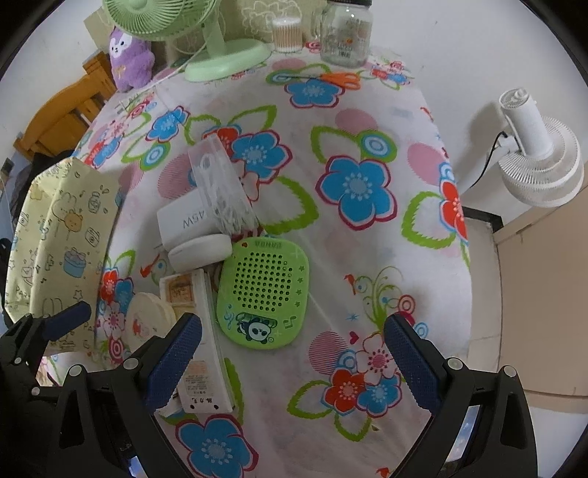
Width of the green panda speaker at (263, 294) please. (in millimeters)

75 millimeters

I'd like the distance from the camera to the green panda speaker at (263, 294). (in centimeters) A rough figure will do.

18 centimeters

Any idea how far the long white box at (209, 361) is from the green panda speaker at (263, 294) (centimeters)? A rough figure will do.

7 centimeters

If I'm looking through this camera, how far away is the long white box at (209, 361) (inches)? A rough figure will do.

6 inches

